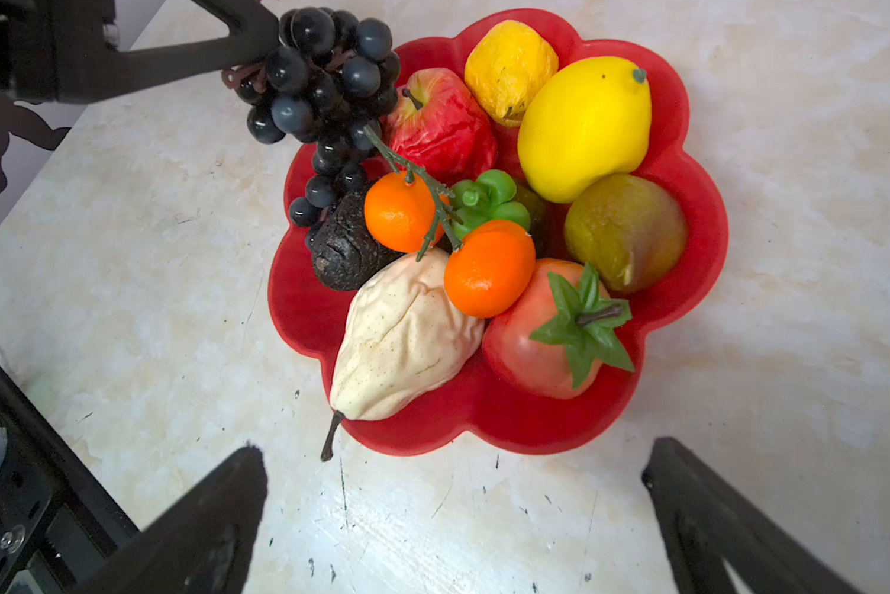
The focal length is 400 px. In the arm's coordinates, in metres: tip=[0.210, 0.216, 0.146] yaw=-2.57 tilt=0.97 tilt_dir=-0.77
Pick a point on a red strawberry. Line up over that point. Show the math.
Red strawberry: pixel (523, 341)
Where the gripper would land: (542, 463)
Error right in the picture ≈ 0.006 m (measured parallel to the ground, though from here the point appears left of the landing spot)
Error up in the picture ≈ 0.044 m
Picture right, in the arm's axes = (cos(yaw), sin(yaw)) = (cos(-2.57), sin(-2.57)) = (-0.841, -0.541)
Picture up, in the arm's axes = (-sin(yaw), cos(yaw)) = (0.541, -0.841)
Move = error right * picture right + error up * picture up = 0.006 * (-0.841, -0.541) + 0.044 * (0.541, -0.841) = (0.019, -0.040) m
New position = tip + move = (0.210, 0.216) + (0.019, -0.040) = (0.229, 0.176) m
Distance to move = sqrt(0.019^2 + (-0.040)^2) = 0.044 m
Lined up before the move (within 0.02 m)? 0.044 >= 0.02, so no
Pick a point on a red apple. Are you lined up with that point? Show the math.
Red apple: pixel (439, 127)
Where the gripper would land: (542, 463)
Error right in the picture ≈ -0.033 m
Error up in the picture ≈ 0.161 m
Picture right, in the arm's axes = (cos(yaw), sin(yaw)) = (cos(-2.57), sin(-2.57)) = (-0.841, -0.541)
Picture up, in the arm's axes = (-sin(yaw), cos(yaw)) = (0.541, -0.841)
Move = error right * picture right + error up * picture up = -0.033 * (-0.841, -0.541) + 0.161 * (0.541, -0.841) = (0.115, -0.118) m
New position = tip + move = (0.210, 0.216) + (0.115, -0.118) = (0.325, 0.098) m
Distance to move = sqrt(0.115^2 + (-0.118)^2) = 0.165 m
Lined up (within 0.02 m)? 0.165 >= 0.02, so no
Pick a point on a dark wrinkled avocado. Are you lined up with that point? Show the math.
Dark wrinkled avocado: pixel (347, 259)
Where the gripper would land: (542, 463)
Error right in the picture ≈ -0.087 m
Error up in the picture ≈ 0.092 m
Picture right, in the arm's axes = (cos(yaw), sin(yaw)) = (cos(-2.57), sin(-2.57)) = (-0.841, -0.541)
Picture up, in the arm's axes = (-sin(yaw), cos(yaw)) = (0.541, -0.841)
Move = error right * picture right + error up * picture up = -0.087 * (-0.841, -0.541) + 0.092 * (0.541, -0.841) = (0.123, -0.030) m
New position = tip + move = (0.210, 0.216) + (0.123, -0.030) = (0.333, 0.186) m
Distance to move = sqrt(0.123^2 + (-0.030)^2) = 0.127 m
Lined up (within 0.02 m)? 0.127 >= 0.02, so no
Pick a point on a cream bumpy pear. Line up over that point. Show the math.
Cream bumpy pear: pixel (402, 341)
Where the gripper would land: (542, 463)
Error right in the picture ≈ -0.052 m
Error up in the picture ≈ 0.047 m
Picture right, in the arm's axes = (cos(yaw), sin(yaw)) = (cos(-2.57), sin(-2.57)) = (-0.841, -0.541)
Picture up, in the arm's axes = (-sin(yaw), cos(yaw)) = (0.541, -0.841)
Move = error right * picture right + error up * picture up = -0.052 * (-0.841, -0.541) + 0.047 * (0.541, -0.841) = (0.069, -0.011) m
New position = tip + move = (0.210, 0.216) + (0.069, -0.011) = (0.279, 0.205) m
Distance to move = sqrt(0.069^2 + (-0.011)^2) = 0.070 m
Lined up before the move (within 0.02 m)? 0.070 >= 0.02, so no
